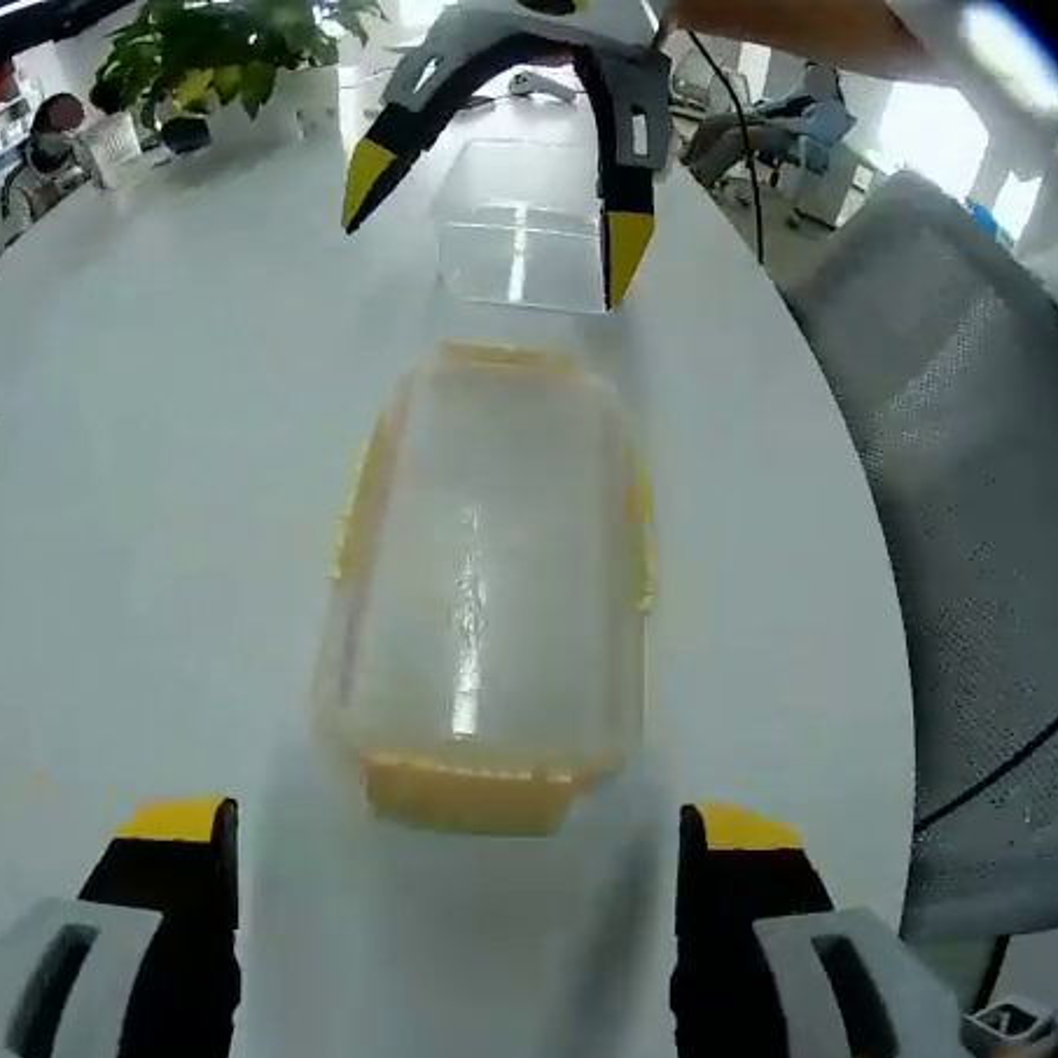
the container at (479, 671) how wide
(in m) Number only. 0.118
